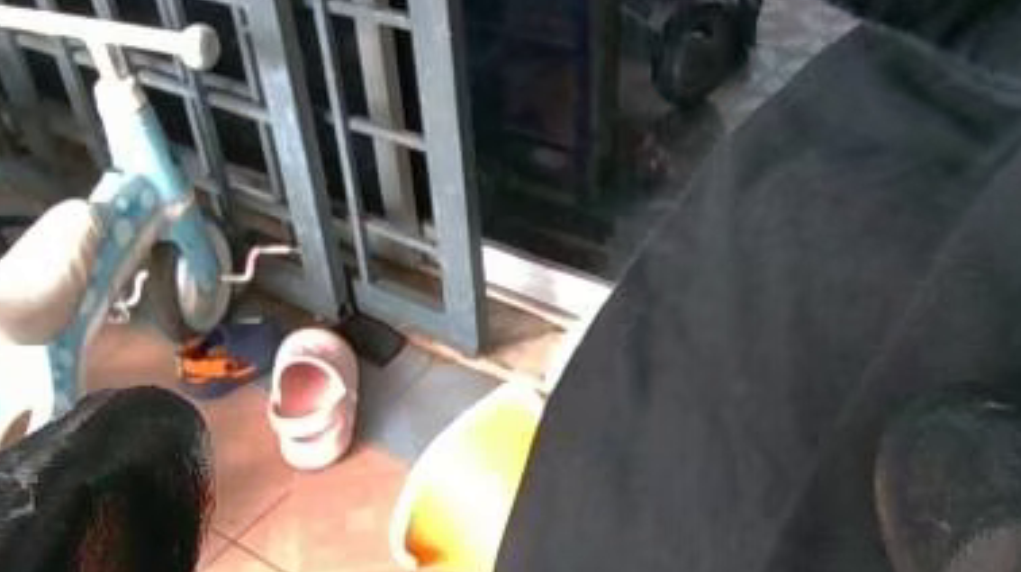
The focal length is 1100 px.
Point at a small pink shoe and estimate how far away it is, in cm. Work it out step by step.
Position in the image: (317, 373)
Edges: (314, 327), (314, 468)
Size in the image = 468 - 327 = 141 px
Physical size ≈ 15.6 cm
Depth = focal length × physical size / size in the image = 1100 × 15.6 / 141 = 121.7 cm
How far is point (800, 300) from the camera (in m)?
0.14
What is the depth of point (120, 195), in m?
1.13
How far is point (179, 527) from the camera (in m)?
0.09
